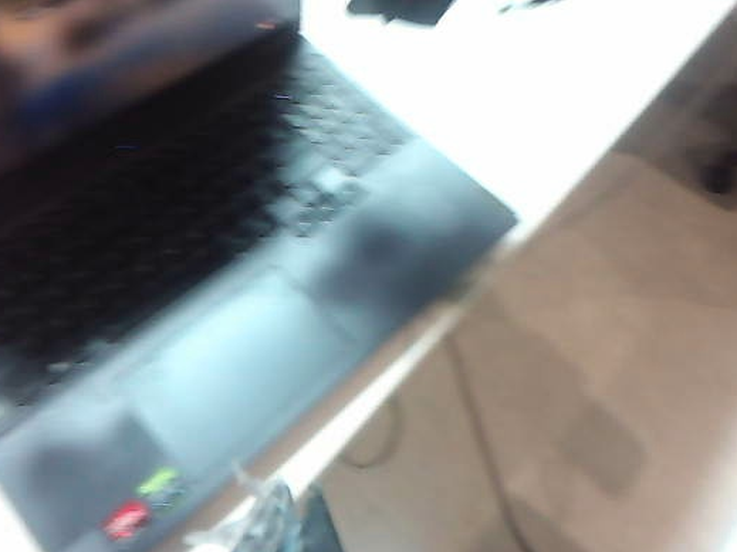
Does the touchpad sit on the left-hand side of the gripper in this picture? (yes/no)
Yes

How far must you still advance to be level with the touchpad?
~22.4 cm

